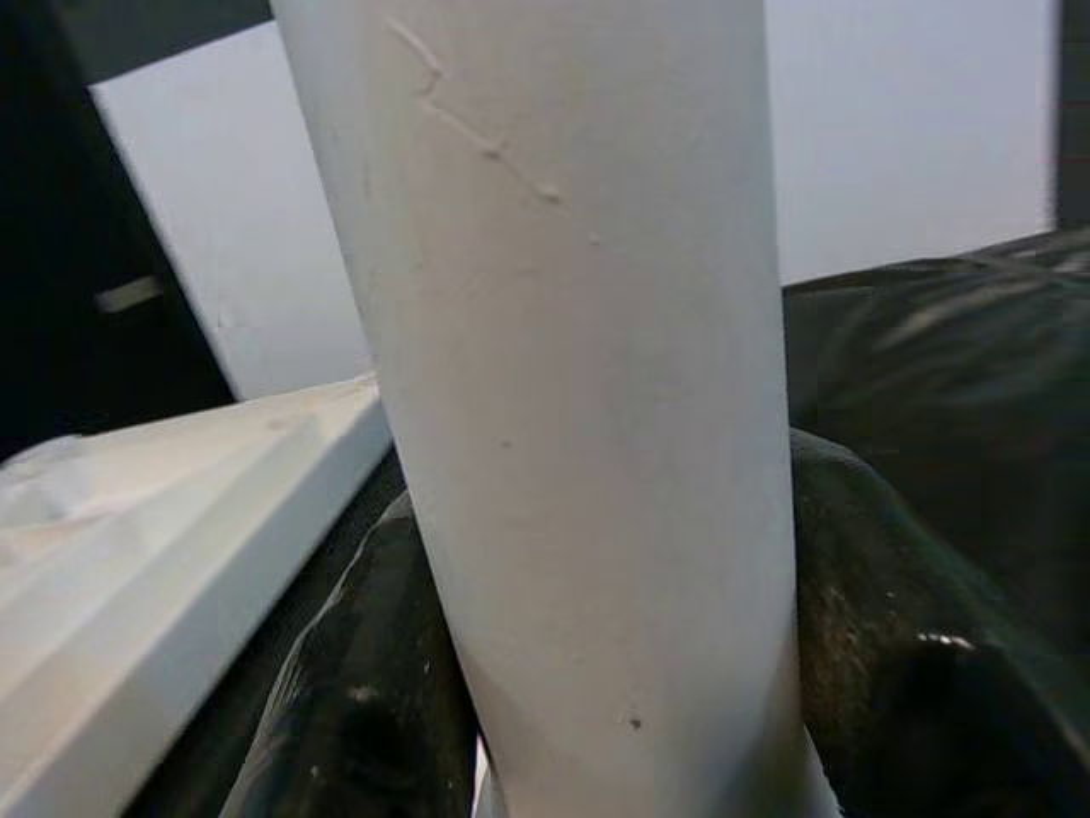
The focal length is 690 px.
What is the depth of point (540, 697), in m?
0.062
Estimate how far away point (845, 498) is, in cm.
6.5
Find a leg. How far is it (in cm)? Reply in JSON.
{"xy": [579, 392], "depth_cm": 5.5}
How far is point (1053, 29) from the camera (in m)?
0.492
